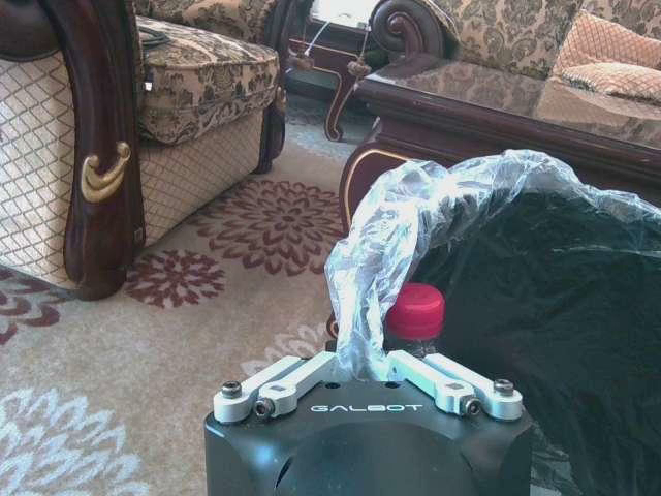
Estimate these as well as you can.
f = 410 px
Of the two, point column 333, row 71 and point column 220, row 202, the farther is point column 333, row 71.
Between point column 575, row 59 and point column 405, row 114, the one that comes first in depth is point column 405, row 114.
From the lens, point column 206, row 144 is about 40.5 inches away.
A string stretched from point column 405, row 114 to point column 206, row 144 would measure 24.3 inches.
